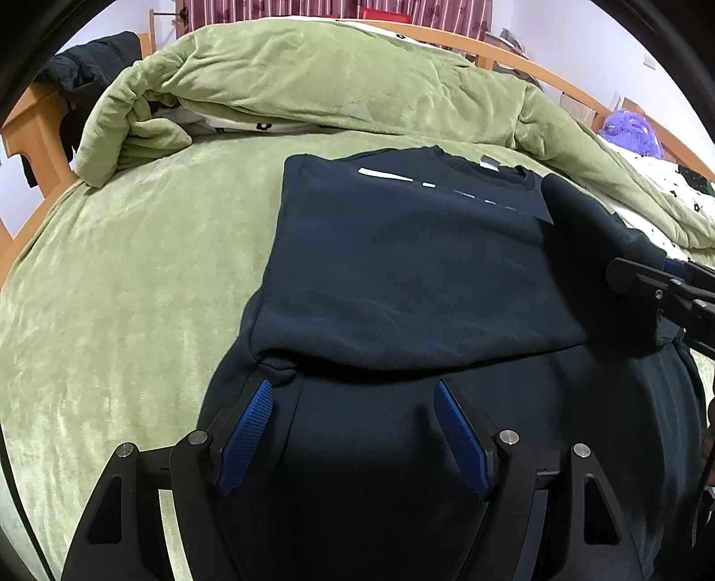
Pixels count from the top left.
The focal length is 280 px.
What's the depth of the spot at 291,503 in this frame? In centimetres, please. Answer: 11.1
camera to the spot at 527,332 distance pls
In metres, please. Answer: 0.169
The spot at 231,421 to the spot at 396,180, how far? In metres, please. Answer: 0.253
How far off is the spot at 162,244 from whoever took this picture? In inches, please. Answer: 8.8
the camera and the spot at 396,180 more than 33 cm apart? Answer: No.
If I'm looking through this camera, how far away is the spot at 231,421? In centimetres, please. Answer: 8.2
